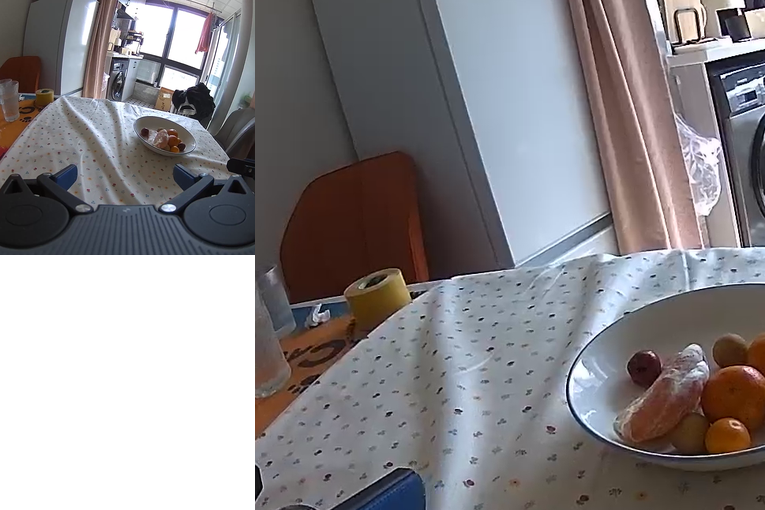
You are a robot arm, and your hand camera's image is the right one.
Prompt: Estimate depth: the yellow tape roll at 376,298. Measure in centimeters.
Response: 73.4 cm

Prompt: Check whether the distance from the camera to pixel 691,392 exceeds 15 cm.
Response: yes

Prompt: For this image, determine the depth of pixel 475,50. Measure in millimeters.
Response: 1187 mm

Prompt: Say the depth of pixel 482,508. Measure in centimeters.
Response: 35.2 cm

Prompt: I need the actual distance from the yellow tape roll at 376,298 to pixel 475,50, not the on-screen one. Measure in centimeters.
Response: 66.7 cm

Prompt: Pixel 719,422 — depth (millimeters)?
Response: 312 mm

